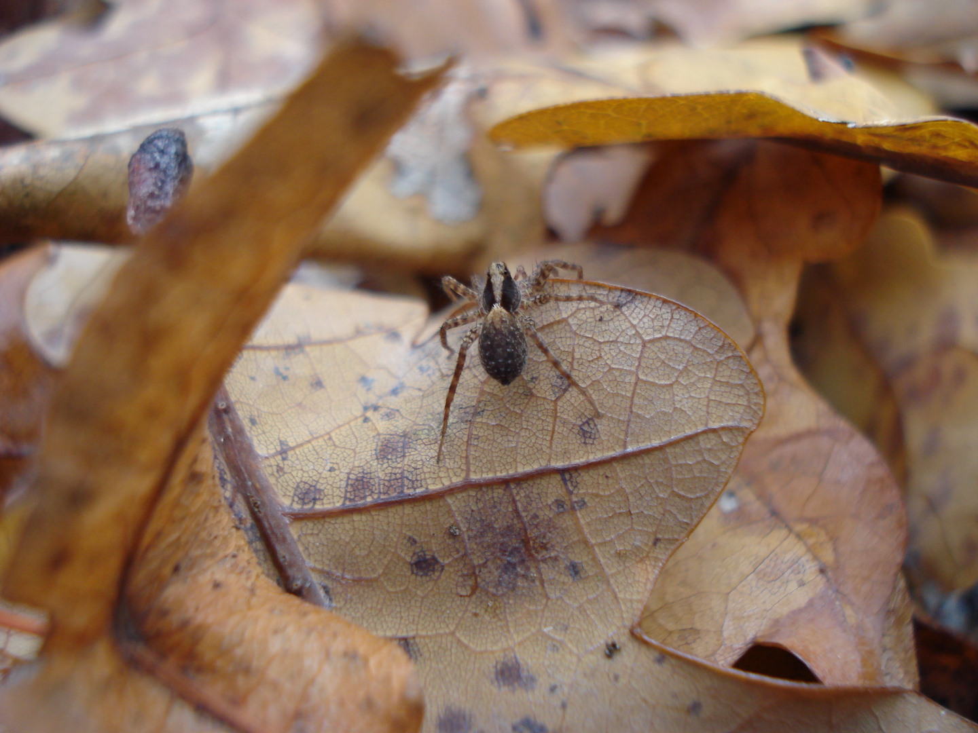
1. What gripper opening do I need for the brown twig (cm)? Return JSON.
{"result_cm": 0.2}
